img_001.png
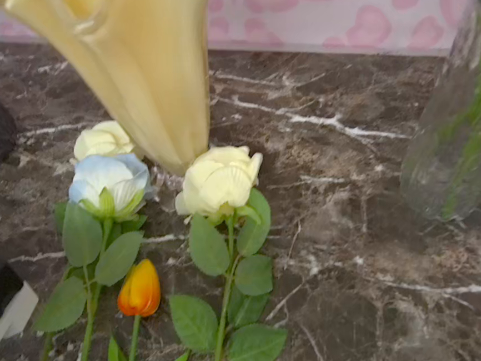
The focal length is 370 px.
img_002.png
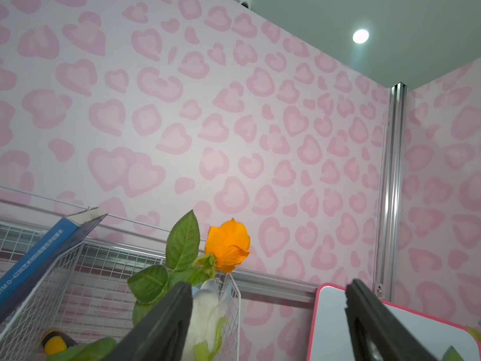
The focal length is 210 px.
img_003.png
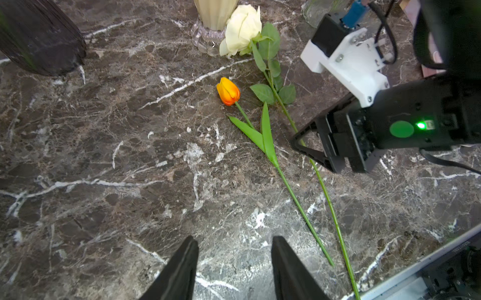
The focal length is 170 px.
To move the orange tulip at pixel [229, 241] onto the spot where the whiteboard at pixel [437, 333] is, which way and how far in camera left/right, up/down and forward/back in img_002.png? 351 mm right, 182 mm down, 97 mm forward
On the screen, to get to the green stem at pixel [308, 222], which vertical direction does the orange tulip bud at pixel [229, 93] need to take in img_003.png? down
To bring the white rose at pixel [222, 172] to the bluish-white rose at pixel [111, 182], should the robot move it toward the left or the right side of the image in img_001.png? left
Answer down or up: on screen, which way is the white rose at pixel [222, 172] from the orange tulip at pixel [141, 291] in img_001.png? up
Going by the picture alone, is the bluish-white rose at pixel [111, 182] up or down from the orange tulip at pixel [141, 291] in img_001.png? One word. up
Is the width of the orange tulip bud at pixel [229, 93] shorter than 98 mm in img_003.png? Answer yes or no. yes
